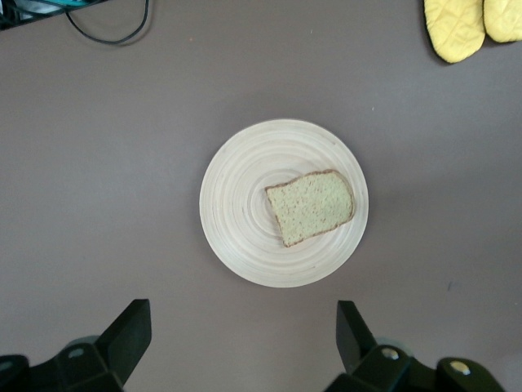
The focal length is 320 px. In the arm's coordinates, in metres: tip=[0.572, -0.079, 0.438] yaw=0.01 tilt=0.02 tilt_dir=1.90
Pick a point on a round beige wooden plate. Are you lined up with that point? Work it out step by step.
Round beige wooden plate: at (245, 221)
Going straight down, the gripper lands at: (260, 216)
Offset right in the image ≈ -0.027 m
Offset up in the image ≈ -0.009 m
Image right, in the arm's axes = (cos(yaw), sin(yaw)) = (cos(0.01), sin(0.01)) = (1.000, 0.010)
Image up, in the arm's axes = (-sin(yaw), cos(yaw)) = (-0.010, 1.000)
Move = offset right × image right + offset up × image up = -0.027 × (1.000, 0.010) + (-0.009) × (-0.010, 1.000) = (-0.027, -0.009) m
Goal = tip + move = (0.572, -0.079) + (-0.027, -0.009) = (0.545, -0.088) m
Distance to move = √((-0.027)² + (-0.009)²) = 0.028 m
Lined up (within 0.02 m)? 0.028 ≥ 0.02, so no
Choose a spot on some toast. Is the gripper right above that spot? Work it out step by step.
Toast: at (311, 207)
Going straight down, the gripper lands at: (260, 216)
Offset right in the image ≈ 0.094 m
Offset up in the image ≈ 0.018 m
Image right, in the arm's axes = (cos(yaw), sin(yaw)) = (cos(0.01), sin(0.01)) = (1.000, 0.010)
Image up, in the arm's axes = (-sin(yaw), cos(yaw)) = (-0.010, 1.000)
Move = offset right × image right + offset up × image up = 0.094 × (1.000, 0.010) + 0.018 × (-0.010, 1.000) = (0.094, 0.019) m
Goal = tip + move = (0.572, -0.079) + (0.094, 0.019) = (0.666, -0.060) m
Distance to move = √(0.094² + 0.019²) = 0.096 m
Lined up (within 0.02 m)? 0.096 ≥ 0.02, so no
